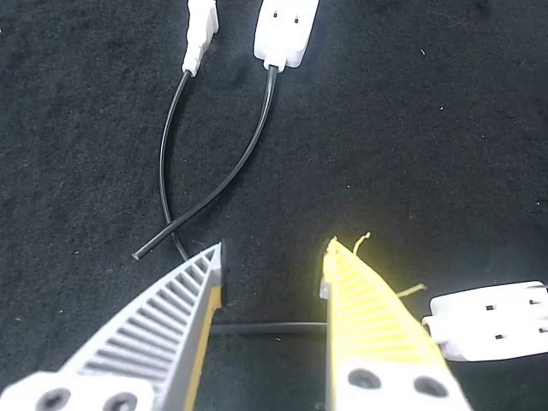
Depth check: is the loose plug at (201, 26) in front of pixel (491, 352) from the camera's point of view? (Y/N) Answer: N
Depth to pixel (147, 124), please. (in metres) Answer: 0.216
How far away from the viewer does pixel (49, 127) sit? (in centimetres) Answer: 21.0
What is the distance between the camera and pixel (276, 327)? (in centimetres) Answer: 17.6
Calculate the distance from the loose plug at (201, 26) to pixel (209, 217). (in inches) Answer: 4.5
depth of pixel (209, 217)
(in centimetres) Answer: 19.6
